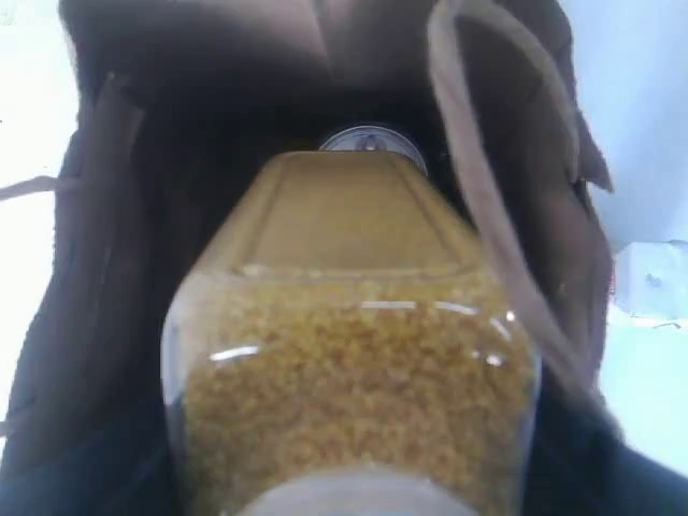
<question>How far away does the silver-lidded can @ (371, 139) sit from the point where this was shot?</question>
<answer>about 29.9 cm</answer>
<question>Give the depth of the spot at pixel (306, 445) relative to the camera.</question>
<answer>about 6.6 cm</answer>
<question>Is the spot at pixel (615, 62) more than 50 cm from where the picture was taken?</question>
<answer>no</answer>
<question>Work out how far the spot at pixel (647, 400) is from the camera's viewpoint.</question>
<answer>about 37.3 cm</answer>
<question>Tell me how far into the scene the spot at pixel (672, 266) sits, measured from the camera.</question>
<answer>about 28.9 cm</answer>
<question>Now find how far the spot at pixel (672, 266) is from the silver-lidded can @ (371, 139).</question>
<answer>about 17.7 cm</answer>
